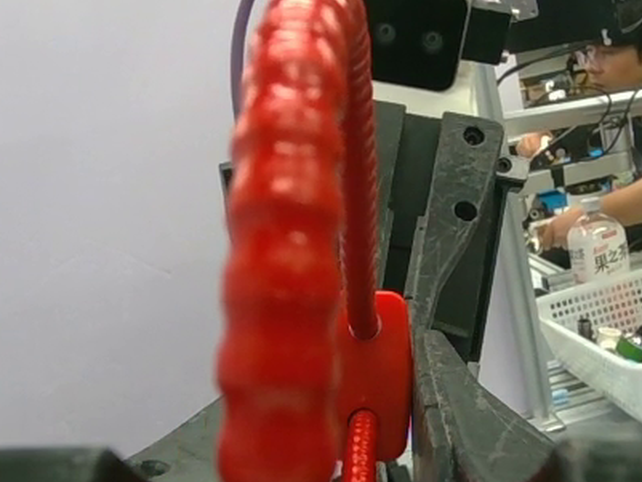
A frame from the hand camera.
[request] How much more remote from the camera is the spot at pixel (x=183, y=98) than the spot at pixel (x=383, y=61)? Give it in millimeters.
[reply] around 573 millimetres
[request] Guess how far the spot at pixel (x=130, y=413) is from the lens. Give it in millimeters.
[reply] around 888 millimetres
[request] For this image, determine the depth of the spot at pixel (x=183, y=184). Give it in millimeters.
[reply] around 853 millimetres
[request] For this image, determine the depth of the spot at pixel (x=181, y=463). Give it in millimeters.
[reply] around 77 millimetres
